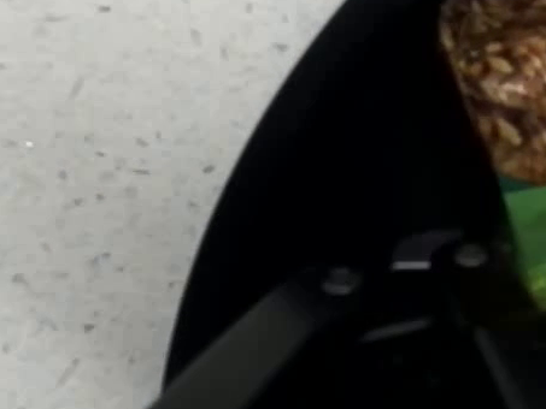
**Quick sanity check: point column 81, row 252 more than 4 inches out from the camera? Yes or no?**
Yes

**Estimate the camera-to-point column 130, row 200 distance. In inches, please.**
8.2 inches

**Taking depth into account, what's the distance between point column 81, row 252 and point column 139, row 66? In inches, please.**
1.8 inches

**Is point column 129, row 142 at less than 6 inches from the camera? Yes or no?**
No

